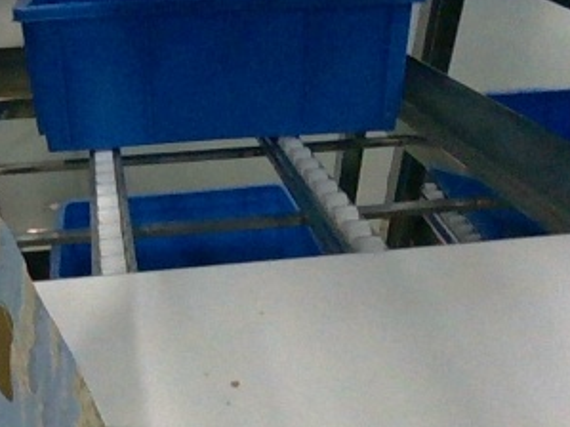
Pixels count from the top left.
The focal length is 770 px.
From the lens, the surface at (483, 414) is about 438 mm away.
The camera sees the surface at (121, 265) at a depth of 660 mm.
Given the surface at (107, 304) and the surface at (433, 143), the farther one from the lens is the surface at (433, 143).
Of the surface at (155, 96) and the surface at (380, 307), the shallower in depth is the surface at (380, 307).
